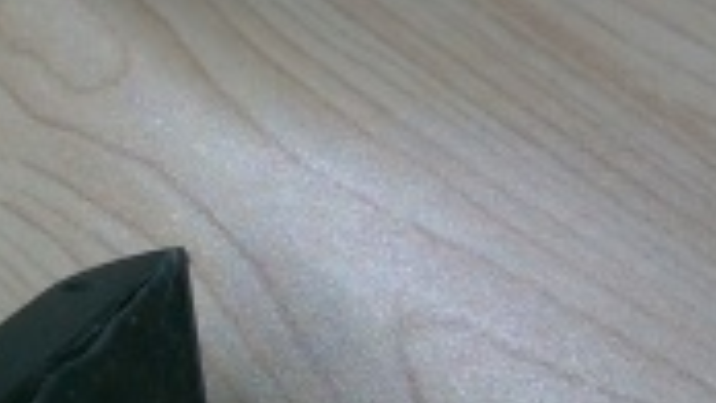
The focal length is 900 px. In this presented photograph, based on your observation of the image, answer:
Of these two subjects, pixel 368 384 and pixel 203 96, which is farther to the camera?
pixel 203 96

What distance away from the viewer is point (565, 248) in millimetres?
103

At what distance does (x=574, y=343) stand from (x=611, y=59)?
0.131 ft

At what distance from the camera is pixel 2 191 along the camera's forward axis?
0.402 ft

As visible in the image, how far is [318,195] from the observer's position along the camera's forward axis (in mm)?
114

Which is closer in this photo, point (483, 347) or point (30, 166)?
point (483, 347)

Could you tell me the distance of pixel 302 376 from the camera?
103 mm

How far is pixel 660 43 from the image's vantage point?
11.5 cm

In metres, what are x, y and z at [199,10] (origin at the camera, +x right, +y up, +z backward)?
(-0.021, 0.026, -0.132)

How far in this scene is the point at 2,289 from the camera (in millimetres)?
116

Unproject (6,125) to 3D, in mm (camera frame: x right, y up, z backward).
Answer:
(-44, 10, -128)

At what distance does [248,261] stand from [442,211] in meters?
0.024

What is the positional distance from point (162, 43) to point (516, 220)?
0.056m

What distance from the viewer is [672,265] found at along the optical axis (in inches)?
3.92

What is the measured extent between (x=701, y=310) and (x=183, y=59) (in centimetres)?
7.6

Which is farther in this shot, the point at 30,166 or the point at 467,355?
the point at 30,166

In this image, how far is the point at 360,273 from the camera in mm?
107

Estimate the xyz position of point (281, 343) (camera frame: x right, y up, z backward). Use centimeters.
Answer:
(-0.8, -1.6, -10.5)

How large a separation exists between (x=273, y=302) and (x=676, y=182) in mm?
50

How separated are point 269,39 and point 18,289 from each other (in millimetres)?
44

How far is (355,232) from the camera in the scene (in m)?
0.110
